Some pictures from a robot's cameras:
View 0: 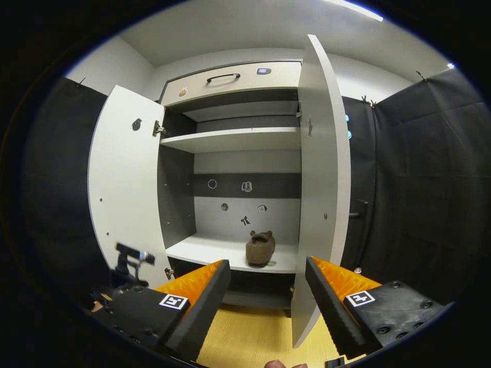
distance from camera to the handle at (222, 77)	429 mm.
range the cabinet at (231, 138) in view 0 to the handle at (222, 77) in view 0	246 mm.
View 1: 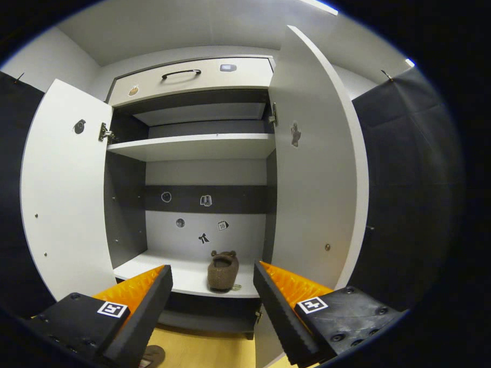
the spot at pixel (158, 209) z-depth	645 mm.
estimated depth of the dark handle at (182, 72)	371 mm.
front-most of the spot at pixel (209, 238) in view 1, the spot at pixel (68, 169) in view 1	The spot at pixel (68, 169) in view 1.
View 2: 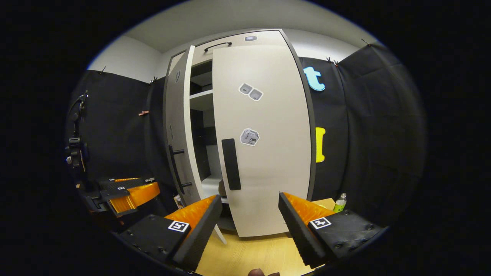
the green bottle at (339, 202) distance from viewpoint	452 mm.
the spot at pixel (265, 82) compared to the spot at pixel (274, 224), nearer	The spot at pixel (265, 82).
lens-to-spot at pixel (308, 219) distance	72 mm.
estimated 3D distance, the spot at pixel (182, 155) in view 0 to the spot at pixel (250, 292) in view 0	703 mm.
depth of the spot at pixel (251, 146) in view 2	349 mm.
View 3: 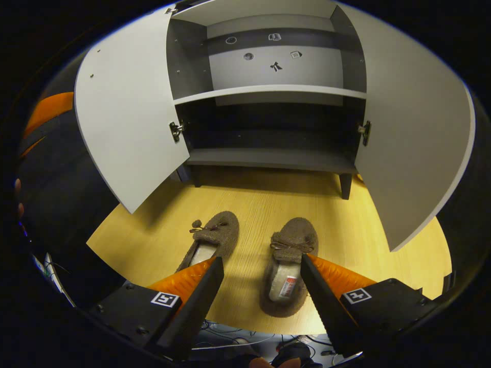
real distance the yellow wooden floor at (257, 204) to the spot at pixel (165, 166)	264 mm.
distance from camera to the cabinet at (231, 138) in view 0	518 mm.
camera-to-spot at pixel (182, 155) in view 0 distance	675 mm.
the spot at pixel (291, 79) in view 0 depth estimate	383 mm.
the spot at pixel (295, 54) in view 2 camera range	292 mm.
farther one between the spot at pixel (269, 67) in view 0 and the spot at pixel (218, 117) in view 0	The spot at pixel (218, 117) in view 0.
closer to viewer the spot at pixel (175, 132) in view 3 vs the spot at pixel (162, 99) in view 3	The spot at pixel (162, 99) in view 3.
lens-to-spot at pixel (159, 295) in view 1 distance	85 mm.
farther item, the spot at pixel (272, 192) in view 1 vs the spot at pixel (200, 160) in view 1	The spot at pixel (200, 160) in view 1.
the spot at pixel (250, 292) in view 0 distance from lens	509 mm.
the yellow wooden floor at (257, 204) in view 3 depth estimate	435 mm.
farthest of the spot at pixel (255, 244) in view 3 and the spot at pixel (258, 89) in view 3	The spot at pixel (255, 244) in view 3.
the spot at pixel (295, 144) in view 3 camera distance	463 mm.
